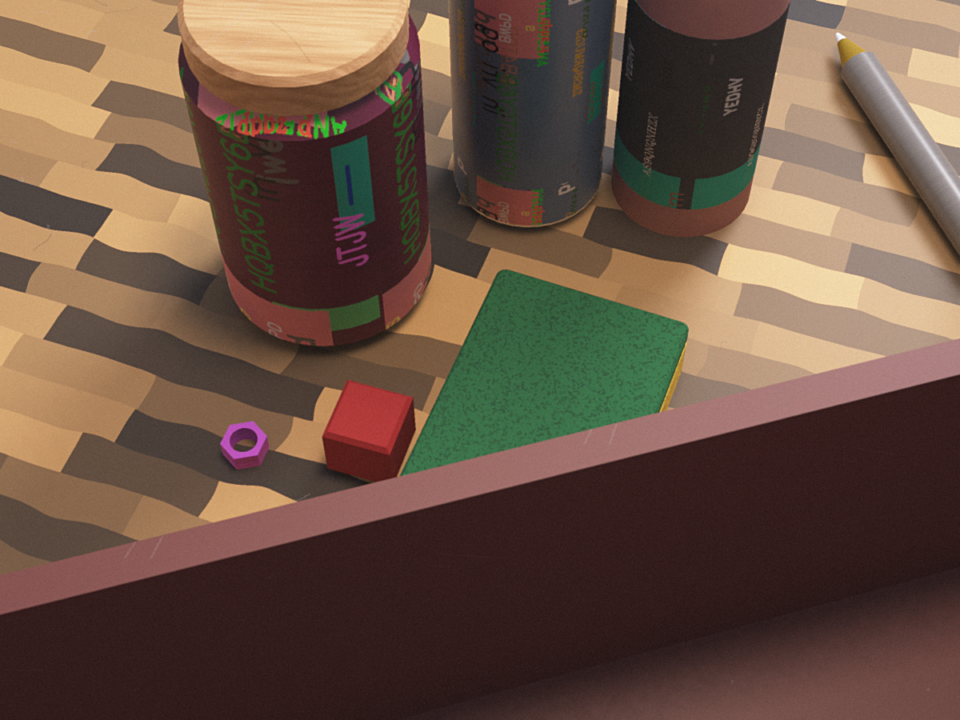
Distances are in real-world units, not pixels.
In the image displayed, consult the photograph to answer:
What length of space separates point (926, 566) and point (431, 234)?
20.2cm

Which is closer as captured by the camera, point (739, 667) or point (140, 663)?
point (140, 663)

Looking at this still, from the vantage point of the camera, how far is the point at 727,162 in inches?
20.18

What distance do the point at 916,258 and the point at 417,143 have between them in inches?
7.35

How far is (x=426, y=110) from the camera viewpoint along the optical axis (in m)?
0.577

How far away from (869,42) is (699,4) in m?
0.166

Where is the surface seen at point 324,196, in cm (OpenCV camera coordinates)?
(-4.5, -4.7, 44.8)

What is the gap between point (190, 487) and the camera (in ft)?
1.594

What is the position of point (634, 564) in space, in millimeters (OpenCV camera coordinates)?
(40, 53, 399)

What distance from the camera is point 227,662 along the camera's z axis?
14.93 inches

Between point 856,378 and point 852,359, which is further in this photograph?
point 852,359

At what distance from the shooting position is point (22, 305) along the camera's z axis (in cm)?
52.7

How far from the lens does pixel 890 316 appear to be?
0.521 metres

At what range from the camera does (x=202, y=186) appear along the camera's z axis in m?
0.556

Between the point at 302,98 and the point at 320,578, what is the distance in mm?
136

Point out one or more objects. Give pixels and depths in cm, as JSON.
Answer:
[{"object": "nut", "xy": [239, 435], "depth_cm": 49.3}, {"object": "jar", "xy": [312, 159], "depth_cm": 43.4}]

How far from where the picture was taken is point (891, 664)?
17.61 inches

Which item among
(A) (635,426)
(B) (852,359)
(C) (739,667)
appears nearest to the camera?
(A) (635,426)
